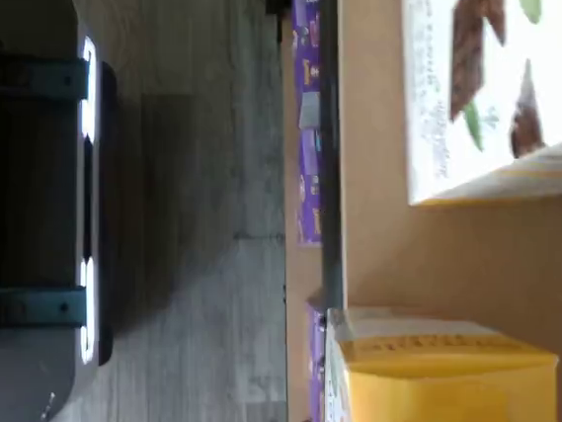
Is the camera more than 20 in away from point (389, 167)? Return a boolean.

False

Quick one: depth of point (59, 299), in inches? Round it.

24 in.

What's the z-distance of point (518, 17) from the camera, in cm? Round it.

14 cm.

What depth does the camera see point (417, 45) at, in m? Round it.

0.24 m.

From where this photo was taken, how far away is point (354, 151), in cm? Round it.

26 cm.

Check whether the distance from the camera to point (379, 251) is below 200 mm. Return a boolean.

False

